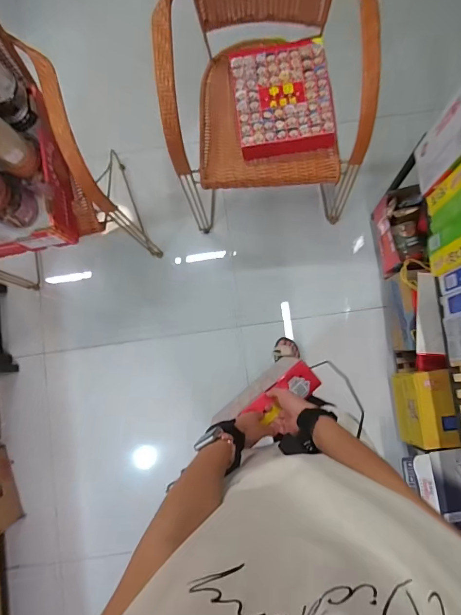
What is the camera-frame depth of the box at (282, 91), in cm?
99.0
